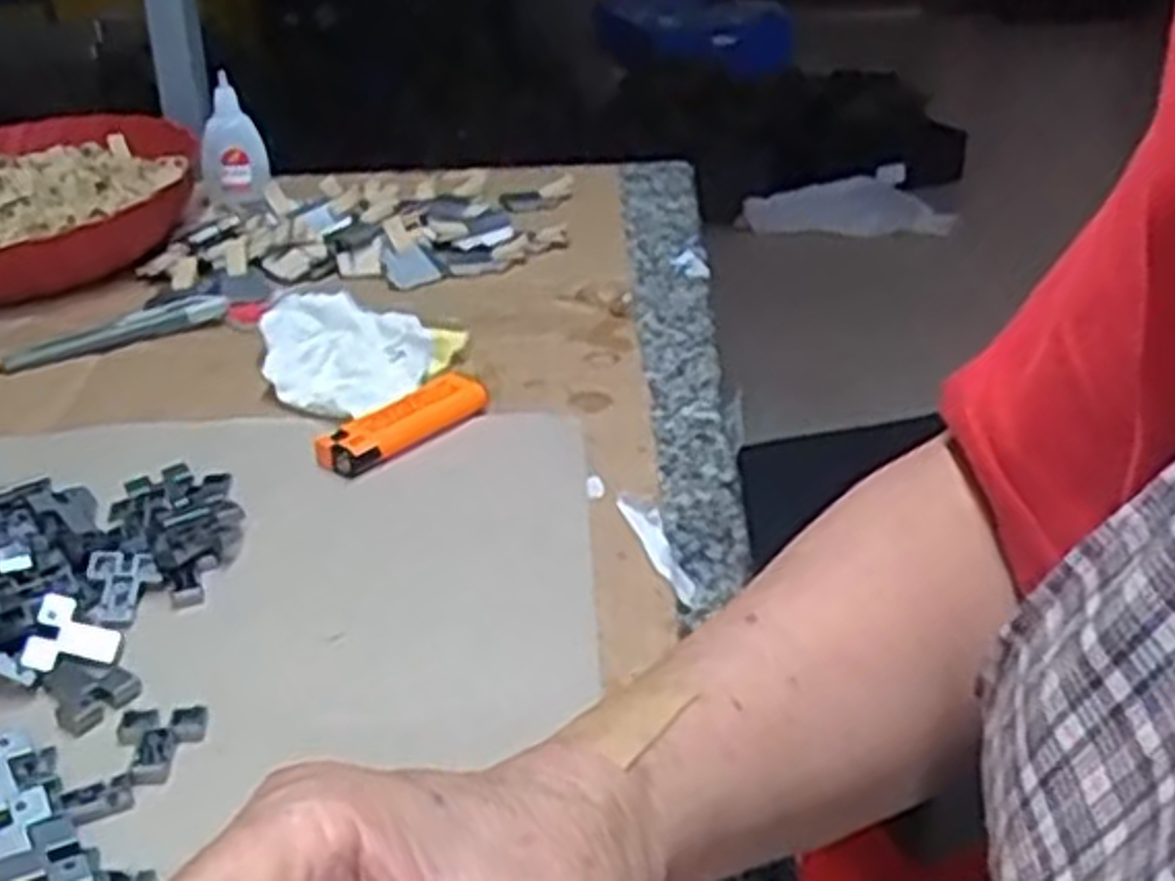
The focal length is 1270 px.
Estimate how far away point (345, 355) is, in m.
0.588
